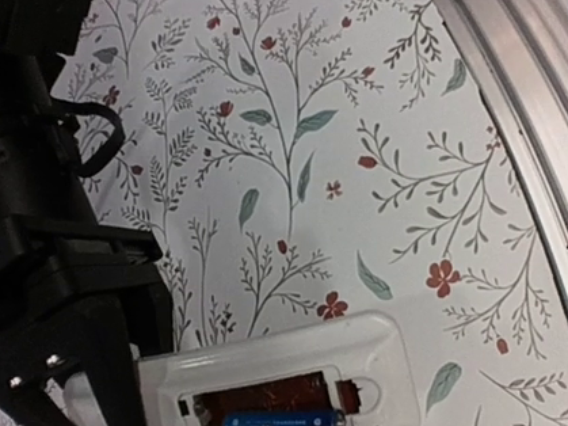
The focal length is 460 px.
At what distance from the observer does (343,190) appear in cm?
26.7

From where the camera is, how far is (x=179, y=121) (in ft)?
1.066

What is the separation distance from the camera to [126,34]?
1.227 feet

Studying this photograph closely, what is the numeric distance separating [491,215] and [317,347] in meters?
0.142

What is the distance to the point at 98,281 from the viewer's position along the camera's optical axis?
14.2 cm

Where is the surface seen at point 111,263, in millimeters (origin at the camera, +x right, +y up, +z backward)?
(-61, -18, -156)

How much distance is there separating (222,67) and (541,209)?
0.765 ft

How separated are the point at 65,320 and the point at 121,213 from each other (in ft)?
0.667

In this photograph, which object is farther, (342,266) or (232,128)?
(232,128)

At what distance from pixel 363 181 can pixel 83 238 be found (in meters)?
0.165

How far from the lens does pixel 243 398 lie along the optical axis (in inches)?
5.96

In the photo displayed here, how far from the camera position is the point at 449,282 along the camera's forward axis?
234mm

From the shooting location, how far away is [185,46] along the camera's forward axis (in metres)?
0.342

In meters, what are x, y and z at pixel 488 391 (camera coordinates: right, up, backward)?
(0.106, -0.093, -0.212)

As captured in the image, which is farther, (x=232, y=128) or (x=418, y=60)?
(x=232, y=128)

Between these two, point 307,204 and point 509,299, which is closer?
point 509,299

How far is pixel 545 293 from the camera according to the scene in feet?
0.698

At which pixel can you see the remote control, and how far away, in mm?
(271, 362), 145 mm
